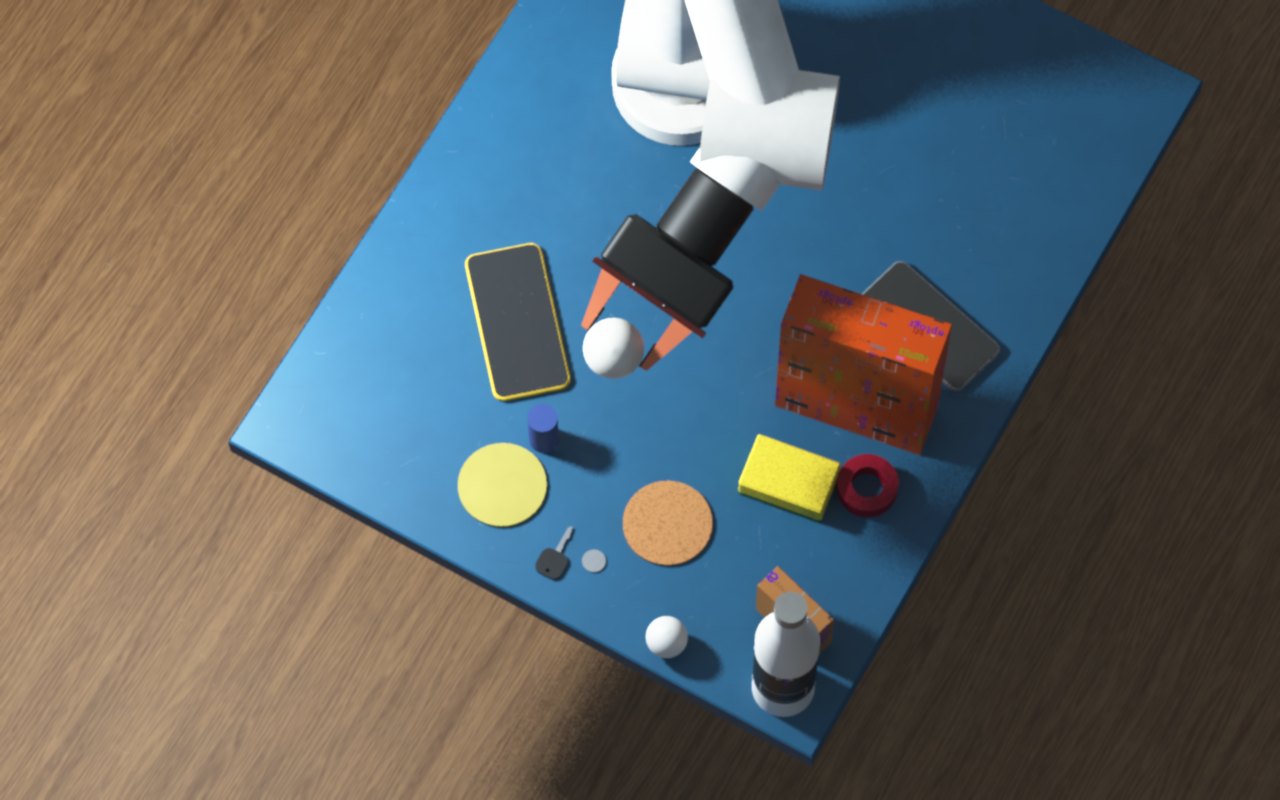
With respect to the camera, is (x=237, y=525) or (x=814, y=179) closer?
(x=814, y=179)

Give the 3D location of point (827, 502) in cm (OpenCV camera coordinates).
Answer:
(18.2, 9.9, 373.4)

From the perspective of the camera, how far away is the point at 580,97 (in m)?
3.919

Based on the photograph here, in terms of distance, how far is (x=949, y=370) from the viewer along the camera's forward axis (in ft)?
12.446

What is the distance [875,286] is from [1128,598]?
69.7cm

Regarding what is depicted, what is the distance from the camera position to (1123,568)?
14.315ft

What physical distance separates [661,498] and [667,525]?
29 mm

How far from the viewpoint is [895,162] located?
388.9 cm

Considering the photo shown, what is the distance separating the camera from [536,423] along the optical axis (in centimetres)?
372.3

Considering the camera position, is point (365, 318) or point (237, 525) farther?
point (237, 525)

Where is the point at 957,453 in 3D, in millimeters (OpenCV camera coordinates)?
(311, 52, 3769)

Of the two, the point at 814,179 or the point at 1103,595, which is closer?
the point at 814,179

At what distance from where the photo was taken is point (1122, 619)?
4.340 m

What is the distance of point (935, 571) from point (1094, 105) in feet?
2.233

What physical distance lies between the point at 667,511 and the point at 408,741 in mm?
674

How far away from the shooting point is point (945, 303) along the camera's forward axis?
3821 millimetres

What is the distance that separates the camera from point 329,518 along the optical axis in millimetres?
4391
